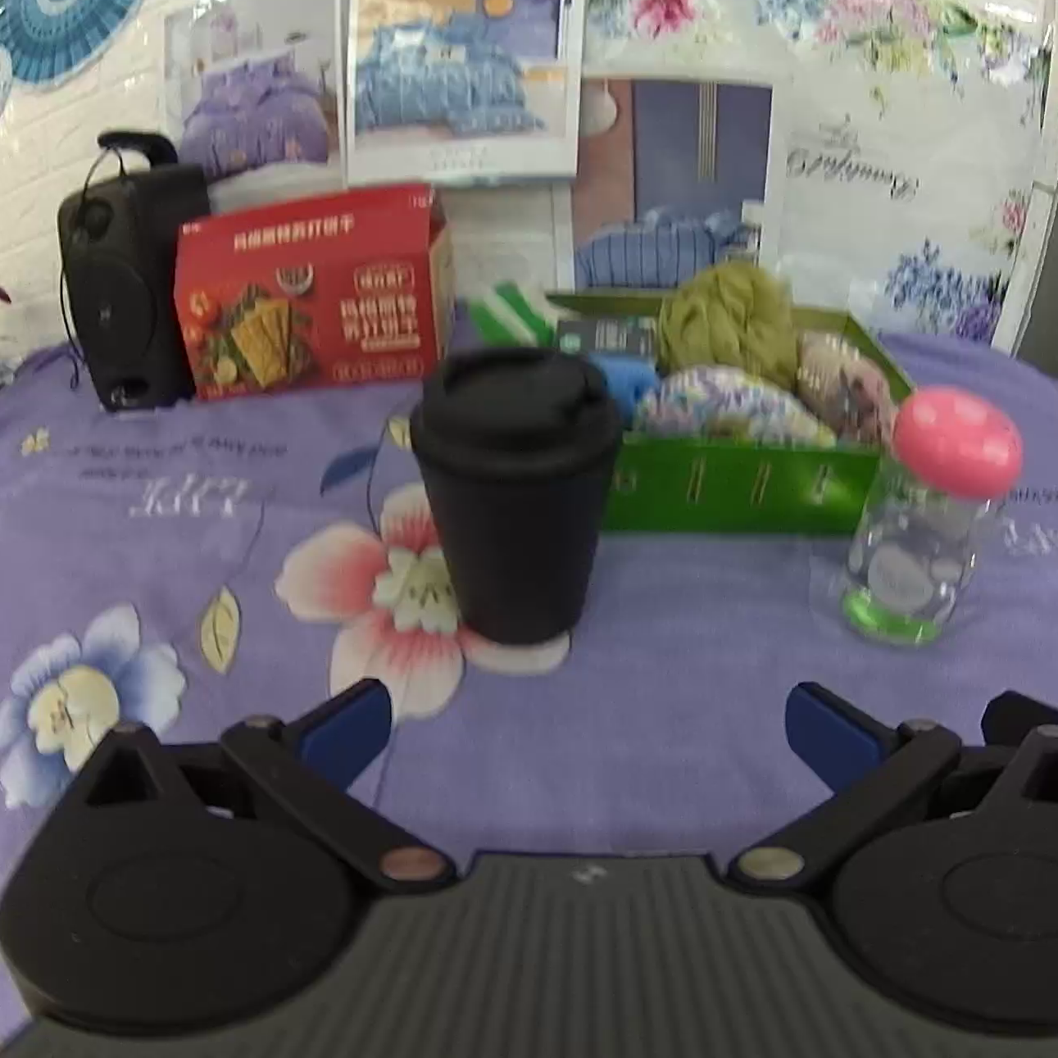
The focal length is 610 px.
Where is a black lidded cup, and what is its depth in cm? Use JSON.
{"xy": [514, 492], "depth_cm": 21.8}
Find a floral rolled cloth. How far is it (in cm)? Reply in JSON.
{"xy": [723, 402], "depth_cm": 28.3}
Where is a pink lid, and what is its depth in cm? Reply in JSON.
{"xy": [958, 442], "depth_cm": 22.5}
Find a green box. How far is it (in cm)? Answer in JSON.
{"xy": [739, 484], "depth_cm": 32.8}
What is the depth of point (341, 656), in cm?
26.8
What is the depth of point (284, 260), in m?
0.40
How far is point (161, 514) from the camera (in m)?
0.34
